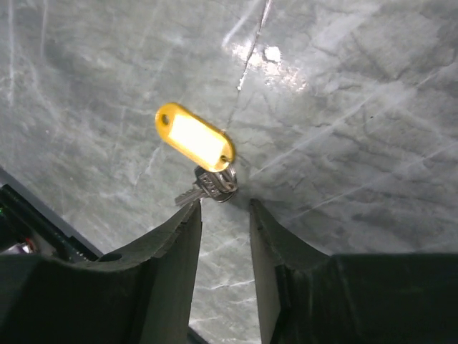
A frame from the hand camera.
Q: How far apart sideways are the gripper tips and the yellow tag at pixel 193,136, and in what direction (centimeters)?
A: 1.6 left
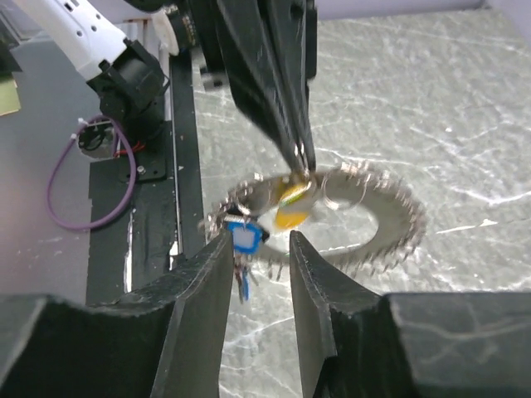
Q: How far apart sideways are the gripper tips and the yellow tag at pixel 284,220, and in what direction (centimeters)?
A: 1.3 right
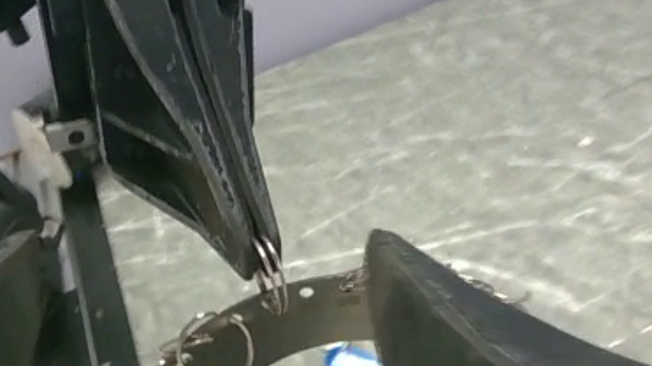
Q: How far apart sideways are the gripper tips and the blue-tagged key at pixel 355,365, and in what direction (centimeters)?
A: 9.8 right
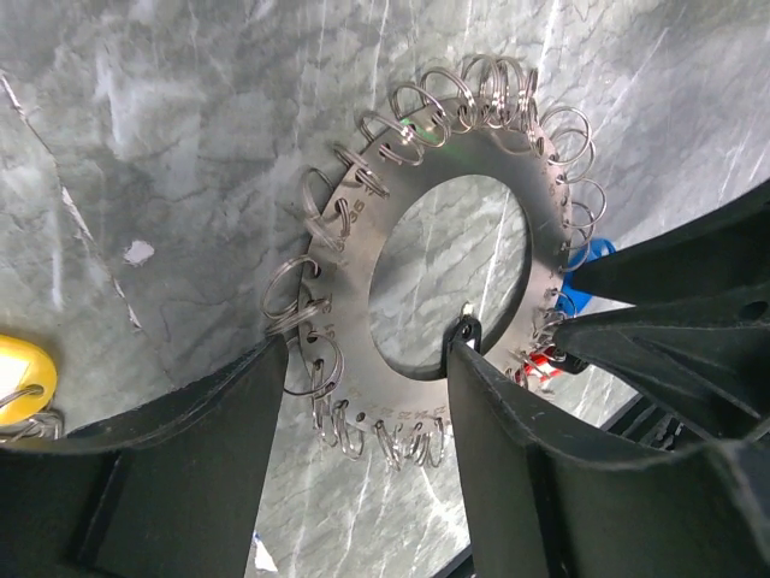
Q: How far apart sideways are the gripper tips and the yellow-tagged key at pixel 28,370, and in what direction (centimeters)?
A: 7.8 left
